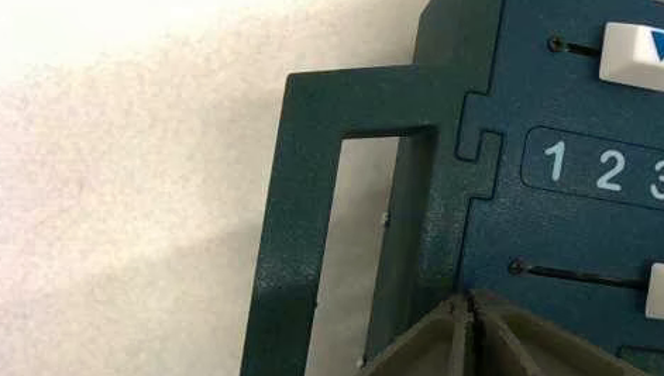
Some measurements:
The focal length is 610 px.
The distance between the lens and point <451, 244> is 144 millimeters.
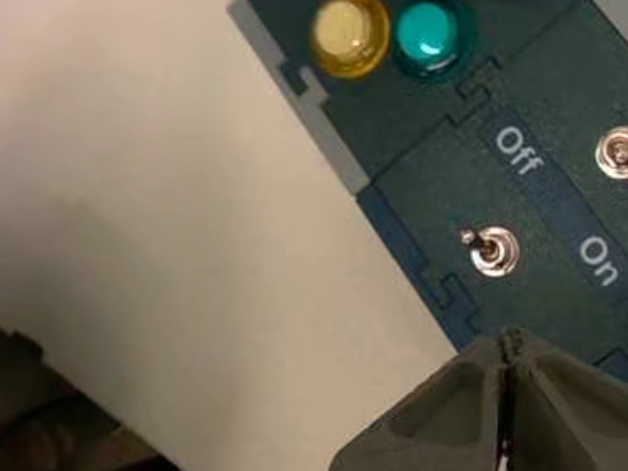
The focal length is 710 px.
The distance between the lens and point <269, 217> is 392 millimeters.
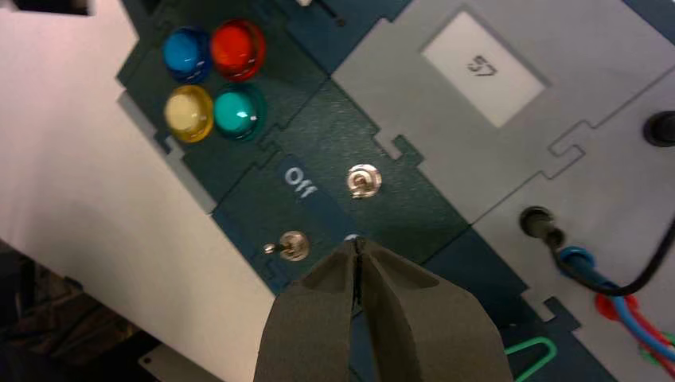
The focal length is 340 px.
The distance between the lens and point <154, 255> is 337 millimeters.
